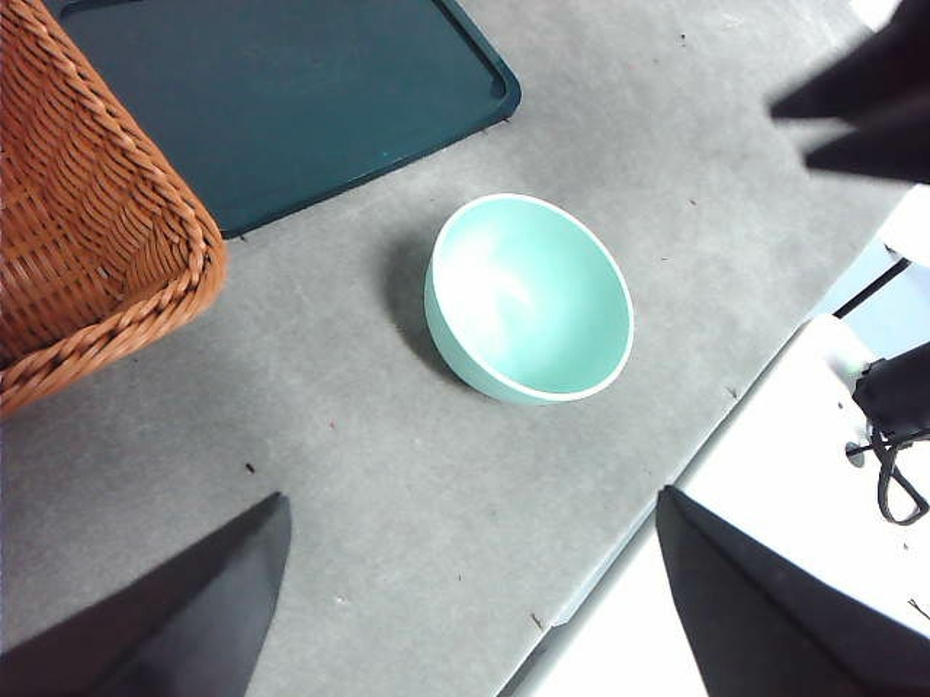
**Question:** How far apart sideways are the gripper tips and the brown wicker basket at (x=114, y=253), and in what direction? Tell me briefly.
**Answer:** About 162 millimetres left, I think.

**Question:** How far away along the pointing direction is the brown wicker basket at (x=114, y=253) from the gripper fingertips? Tell me briefly.
**Answer:** 186 millimetres along the approach axis.

